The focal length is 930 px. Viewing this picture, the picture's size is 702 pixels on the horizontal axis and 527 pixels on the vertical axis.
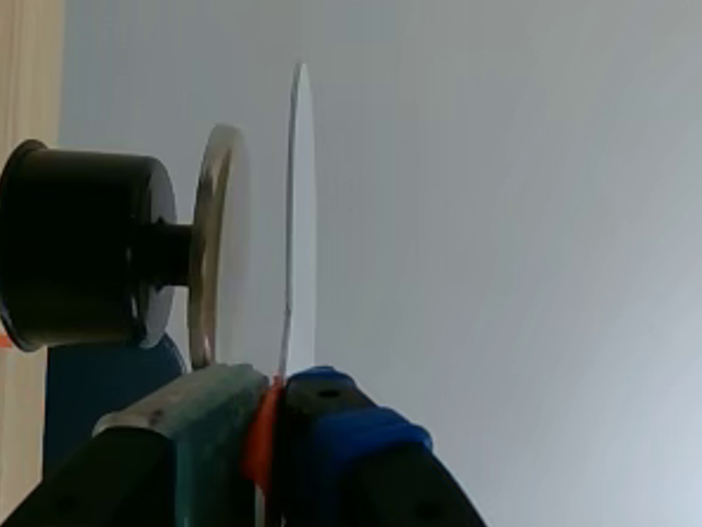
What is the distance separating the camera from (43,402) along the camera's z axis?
55.2cm

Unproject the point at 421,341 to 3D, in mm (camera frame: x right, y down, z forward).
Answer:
(113, 125, 1463)

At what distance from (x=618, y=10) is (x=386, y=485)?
41.65 inches

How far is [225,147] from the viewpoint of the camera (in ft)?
0.526

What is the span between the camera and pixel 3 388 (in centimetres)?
48.4

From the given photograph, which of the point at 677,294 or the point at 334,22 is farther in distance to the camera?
the point at 677,294

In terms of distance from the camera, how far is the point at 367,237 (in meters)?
1.310

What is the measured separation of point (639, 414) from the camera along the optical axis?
1.572 m

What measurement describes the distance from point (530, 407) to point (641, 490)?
354 millimetres

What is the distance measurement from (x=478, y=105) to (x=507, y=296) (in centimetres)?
34.2

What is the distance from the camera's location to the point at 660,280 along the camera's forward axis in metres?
1.347

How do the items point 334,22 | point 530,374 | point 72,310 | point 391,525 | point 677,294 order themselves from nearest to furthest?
point 391,525
point 72,310
point 334,22
point 677,294
point 530,374

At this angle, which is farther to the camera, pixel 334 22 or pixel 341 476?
pixel 334 22

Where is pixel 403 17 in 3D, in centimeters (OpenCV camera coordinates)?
(5.9, -27.3, 107.8)

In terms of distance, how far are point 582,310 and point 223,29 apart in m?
0.671

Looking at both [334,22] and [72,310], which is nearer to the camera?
[72,310]

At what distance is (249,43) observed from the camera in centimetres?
110.8

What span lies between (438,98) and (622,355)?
572 millimetres

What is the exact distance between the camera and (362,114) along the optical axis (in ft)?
3.838

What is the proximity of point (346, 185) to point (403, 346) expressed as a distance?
34.0cm

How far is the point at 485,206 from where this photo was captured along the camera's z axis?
126.5 cm

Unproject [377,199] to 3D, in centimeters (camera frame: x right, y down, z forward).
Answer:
(3.5, -8.3, 126.0)

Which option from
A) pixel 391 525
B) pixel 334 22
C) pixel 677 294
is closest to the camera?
pixel 391 525
